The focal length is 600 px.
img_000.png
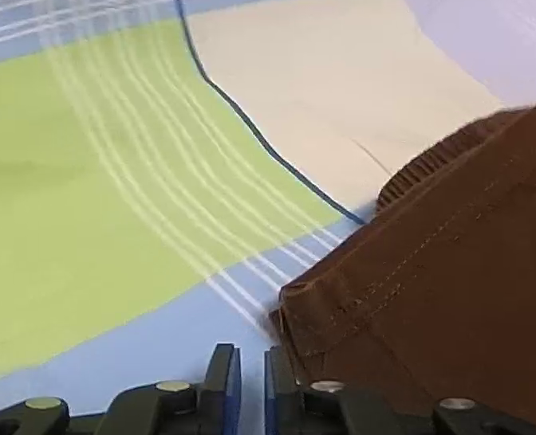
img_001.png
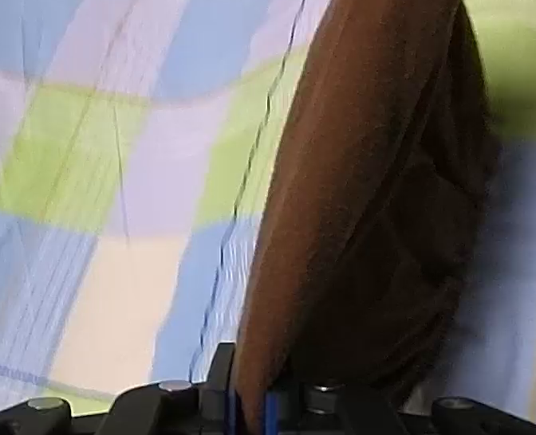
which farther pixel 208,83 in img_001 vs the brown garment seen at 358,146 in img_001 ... pixel 208,83 in img_001
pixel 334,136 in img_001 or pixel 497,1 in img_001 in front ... pixel 334,136 in img_001
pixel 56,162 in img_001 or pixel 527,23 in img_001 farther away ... pixel 56,162 in img_001
